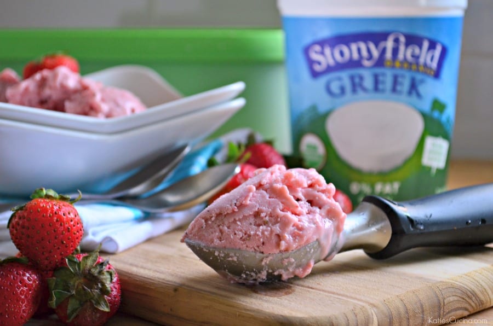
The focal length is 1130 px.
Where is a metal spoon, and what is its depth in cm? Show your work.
Position in the image: (182, 191)
Edges: (78, 202), (239, 171)
Span in the image = sqrt((239 - 78)^2 + (202 - 171)^2) = 164 px
Actual span: about 9.0 cm
Depth = focal length * actual span / span in the image = 1130 * 9.0 / 164 = 62.0 cm
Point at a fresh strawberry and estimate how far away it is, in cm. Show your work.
Position in the image: (46, 228)
Edges: (43, 270), (50, 189)
Span in the image = sqrt((50 - 43)^2 + (270 - 189)^2) = 81 px
Actual span: about 3.6 cm
Depth = focal length * actual span / span in the image = 1130 * 3.6 / 81 = 50.2 cm
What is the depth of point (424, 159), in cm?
68.8
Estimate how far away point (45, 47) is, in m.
0.810
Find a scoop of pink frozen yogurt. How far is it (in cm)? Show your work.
Position in the image: (271, 214)
Edges: (188, 227), (339, 206)
Span in the image = sqrt((339 - 188)^2 + (227 - 206)^2) = 152 px
Actual span: about 6.8 cm
Depth = focal length * actual span / span in the image = 1130 * 6.8 / 152 = 50.6 cm
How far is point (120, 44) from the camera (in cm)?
79.4
